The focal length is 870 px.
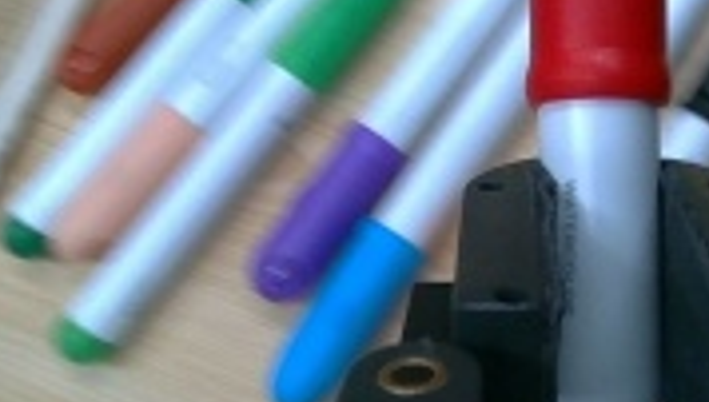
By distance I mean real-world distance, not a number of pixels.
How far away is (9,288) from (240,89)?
84mm

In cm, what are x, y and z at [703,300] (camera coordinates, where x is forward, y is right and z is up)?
(7.8, 3.3, -1.0)

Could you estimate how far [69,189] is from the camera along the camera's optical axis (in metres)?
0.241

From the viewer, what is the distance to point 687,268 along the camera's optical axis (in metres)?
0.084

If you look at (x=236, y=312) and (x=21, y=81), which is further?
(x=21, y=81)

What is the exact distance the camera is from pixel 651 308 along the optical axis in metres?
0.095

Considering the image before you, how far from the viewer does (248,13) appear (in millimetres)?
241

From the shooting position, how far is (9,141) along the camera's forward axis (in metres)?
0.266

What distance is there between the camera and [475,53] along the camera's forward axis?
0.706ft

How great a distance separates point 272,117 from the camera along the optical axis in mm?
228

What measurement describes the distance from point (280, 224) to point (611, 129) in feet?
0.415

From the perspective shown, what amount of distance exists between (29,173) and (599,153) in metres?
0.204

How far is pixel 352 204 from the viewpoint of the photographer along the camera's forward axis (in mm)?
213

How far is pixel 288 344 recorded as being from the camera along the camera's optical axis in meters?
0.209

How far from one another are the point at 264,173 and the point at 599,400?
155 mm

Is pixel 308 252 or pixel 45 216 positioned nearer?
pixel 308 252

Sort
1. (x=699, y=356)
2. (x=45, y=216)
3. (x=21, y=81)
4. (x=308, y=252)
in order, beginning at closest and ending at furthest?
(x=699, y=356), (x=308, y=252), (x=45, y=216), (x=21, y=81)

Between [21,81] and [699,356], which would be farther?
[21,81]

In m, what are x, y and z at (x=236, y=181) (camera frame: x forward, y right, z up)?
(0.229, -0.028, 0.005)

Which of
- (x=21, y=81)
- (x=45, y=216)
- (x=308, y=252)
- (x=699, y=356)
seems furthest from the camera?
(x=21, y=81)

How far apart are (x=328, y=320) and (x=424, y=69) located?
2.56 inches

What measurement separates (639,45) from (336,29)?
0.139 m

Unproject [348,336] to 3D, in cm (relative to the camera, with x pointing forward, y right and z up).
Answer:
(20.3, 0.0, -3.1)
